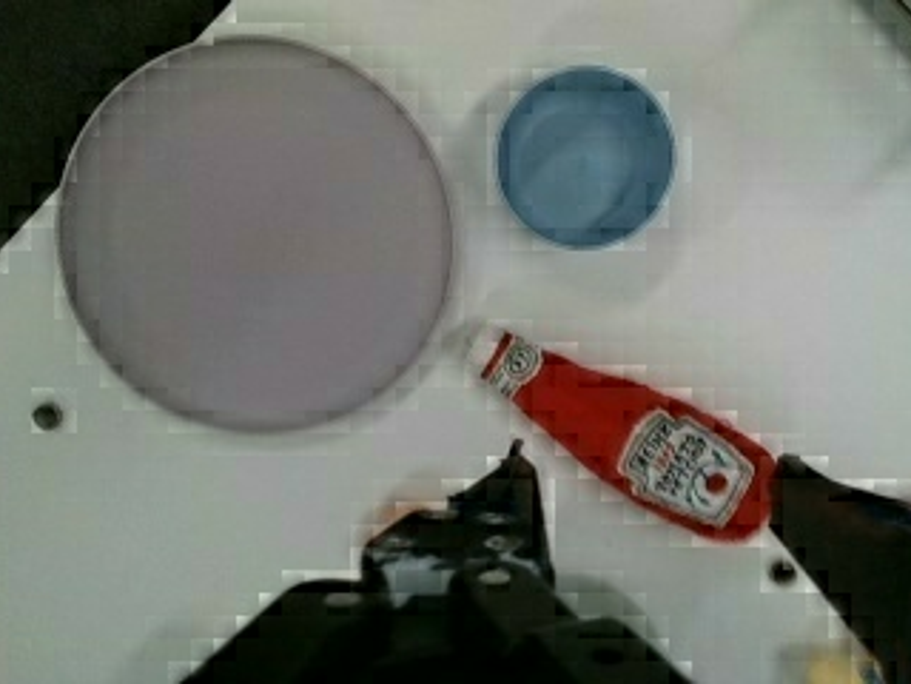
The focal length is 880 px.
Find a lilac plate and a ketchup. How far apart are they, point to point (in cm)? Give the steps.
Lilac plate: at (251, 226), depth ≈ 54.9 cm
Ketchup: at (627, 431), depth ≈ 52.9 cm
Gap across the image ≈ 26.3 cm
Depth gap = 54.9 - 52.9 = 2.0 cm
Total distance = √(gap across the image² + depth gap²) = √(26.3² + 2.0²) = 26.4 cm
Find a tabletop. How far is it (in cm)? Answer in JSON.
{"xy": [869, 286], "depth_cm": 57.3}
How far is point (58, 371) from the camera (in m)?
0.561
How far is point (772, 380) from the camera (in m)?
0.568
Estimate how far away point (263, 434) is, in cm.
56.7
